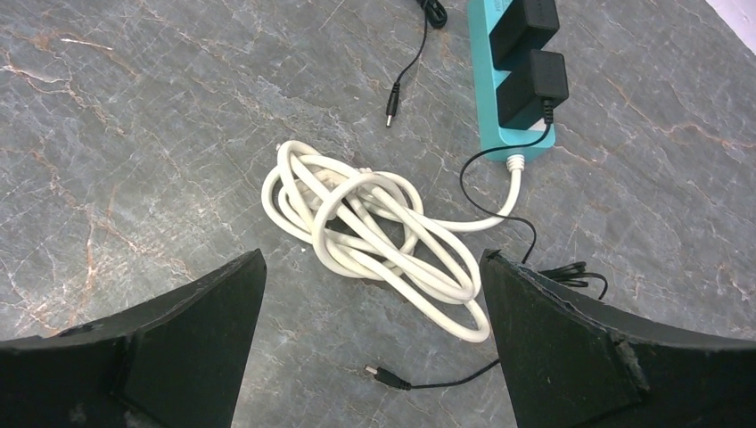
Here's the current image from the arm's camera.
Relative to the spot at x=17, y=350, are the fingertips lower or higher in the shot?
Higher
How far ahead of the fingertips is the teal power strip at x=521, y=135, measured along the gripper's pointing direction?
15.0 cm
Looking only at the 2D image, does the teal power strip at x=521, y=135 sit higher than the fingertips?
Yep
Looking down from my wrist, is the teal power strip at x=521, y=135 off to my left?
Nope
